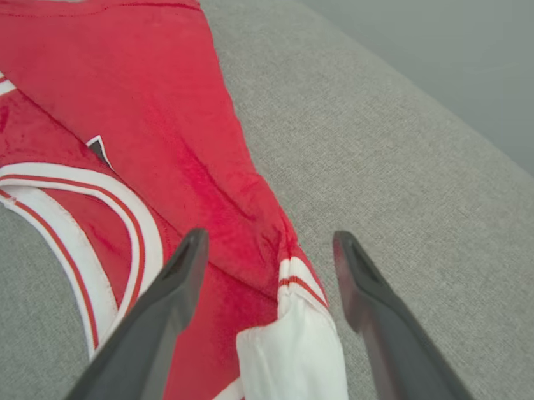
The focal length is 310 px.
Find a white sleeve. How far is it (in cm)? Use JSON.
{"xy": [291, 364], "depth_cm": 14.4}
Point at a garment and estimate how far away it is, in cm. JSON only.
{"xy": [138, 96], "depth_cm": 23.3}
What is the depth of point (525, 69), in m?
0.390
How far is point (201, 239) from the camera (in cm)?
9.8
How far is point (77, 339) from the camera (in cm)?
18.5
